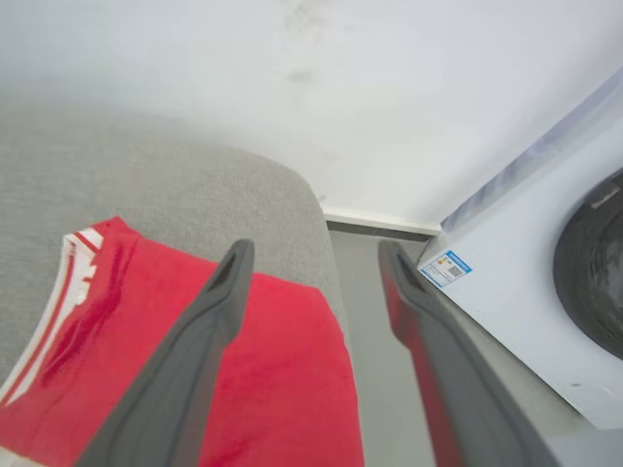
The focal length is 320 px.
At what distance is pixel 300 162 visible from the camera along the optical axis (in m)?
0.615

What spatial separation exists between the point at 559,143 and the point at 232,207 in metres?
0.683

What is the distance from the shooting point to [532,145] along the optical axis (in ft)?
2.175

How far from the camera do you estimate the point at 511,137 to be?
631 millimetres

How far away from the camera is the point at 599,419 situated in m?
0.979

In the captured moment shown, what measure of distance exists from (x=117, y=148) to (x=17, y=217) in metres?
0.110

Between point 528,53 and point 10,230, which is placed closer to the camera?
point 10,230

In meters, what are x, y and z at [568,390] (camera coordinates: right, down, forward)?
(0.816, 0.501, 0.976)

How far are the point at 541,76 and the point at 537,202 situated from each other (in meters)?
0.293

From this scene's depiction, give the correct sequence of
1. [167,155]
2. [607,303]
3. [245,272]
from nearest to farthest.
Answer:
[245,272]
[167,155]
[607,303]

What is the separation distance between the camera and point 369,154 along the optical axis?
2.044ft

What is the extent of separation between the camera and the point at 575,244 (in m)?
0.712

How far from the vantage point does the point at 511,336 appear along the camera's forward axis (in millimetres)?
975

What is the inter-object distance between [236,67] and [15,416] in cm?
45.3

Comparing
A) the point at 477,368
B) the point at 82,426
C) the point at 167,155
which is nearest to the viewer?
the point at 477,368

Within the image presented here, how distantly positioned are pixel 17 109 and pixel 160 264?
230 millimetres

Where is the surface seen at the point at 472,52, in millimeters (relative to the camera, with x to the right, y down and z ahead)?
(248, -280, 476)

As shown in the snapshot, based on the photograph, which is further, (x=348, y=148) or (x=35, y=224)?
(x=348, y=148)

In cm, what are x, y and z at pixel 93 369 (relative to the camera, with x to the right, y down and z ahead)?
(-11.2, 7.0, 16.0)

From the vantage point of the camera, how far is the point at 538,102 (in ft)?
1.864

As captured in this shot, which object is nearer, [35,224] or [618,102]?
[35,224]

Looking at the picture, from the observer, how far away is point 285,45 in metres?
0.437

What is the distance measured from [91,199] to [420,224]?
76.3cm
